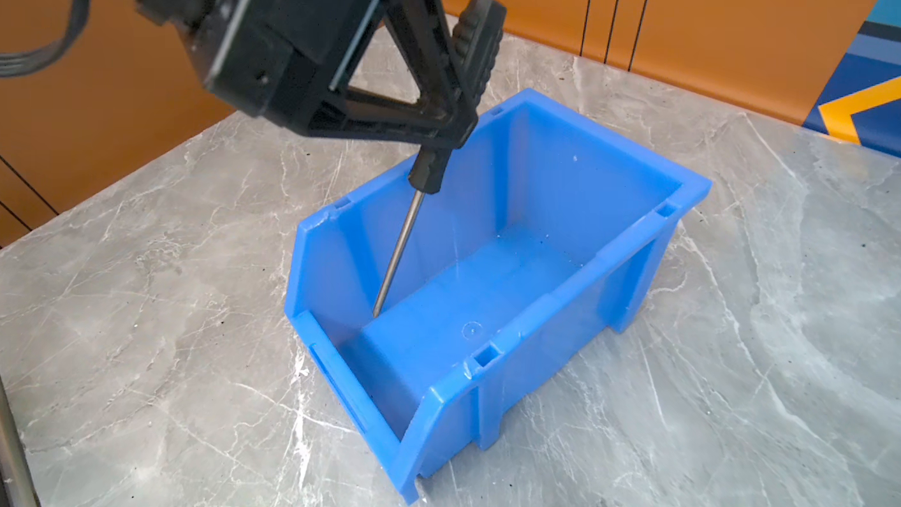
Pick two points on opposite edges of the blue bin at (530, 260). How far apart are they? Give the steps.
True size ~ 24.7 cm
Edge pixels: (329, 382), (648, 150)
Size in the image = sqrt((648 - 329)**2 + (382 - 150)**2) = 394 px
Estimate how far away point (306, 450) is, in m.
0.308
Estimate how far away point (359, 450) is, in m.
0.303
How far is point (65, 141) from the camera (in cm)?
52.2
